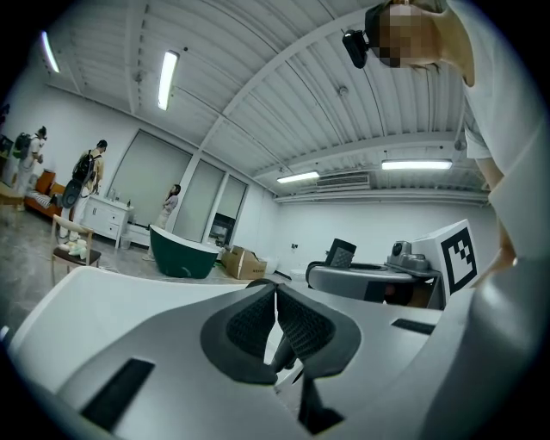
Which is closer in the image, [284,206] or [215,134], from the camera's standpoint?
[215,134]

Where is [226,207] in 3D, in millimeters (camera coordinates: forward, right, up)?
(3910, -1508, 405)

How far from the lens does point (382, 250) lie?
96.08 inches

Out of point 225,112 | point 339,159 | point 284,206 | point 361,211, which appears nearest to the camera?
point 225,112

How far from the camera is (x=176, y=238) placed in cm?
200.8

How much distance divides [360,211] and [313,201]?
147.5 cm

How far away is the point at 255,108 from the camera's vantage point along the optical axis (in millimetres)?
1750

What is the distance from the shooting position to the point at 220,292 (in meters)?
0.799

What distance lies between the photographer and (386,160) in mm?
1618

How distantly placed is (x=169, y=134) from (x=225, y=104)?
76.25 inches

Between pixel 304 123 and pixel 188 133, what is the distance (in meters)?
2.756

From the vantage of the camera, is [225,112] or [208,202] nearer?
[225,112]

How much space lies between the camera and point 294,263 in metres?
3.924

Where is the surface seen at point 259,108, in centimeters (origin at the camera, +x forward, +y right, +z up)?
(175.3, -25.6, 183.8)

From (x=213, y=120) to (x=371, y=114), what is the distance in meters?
2.823

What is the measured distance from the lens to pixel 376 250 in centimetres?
253.6

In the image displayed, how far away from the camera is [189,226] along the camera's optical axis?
3132 millimetres

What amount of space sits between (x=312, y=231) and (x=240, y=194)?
2.598 meters

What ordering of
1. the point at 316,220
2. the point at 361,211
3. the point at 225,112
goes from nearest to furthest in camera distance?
the point at 225,112
the point at 361,211
the point at 316,220

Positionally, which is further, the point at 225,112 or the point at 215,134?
the point at 215,134

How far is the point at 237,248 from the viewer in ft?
9.741

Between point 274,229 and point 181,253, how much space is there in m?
3.539

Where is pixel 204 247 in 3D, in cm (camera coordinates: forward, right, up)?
(233.1, -138.1, -54.0)
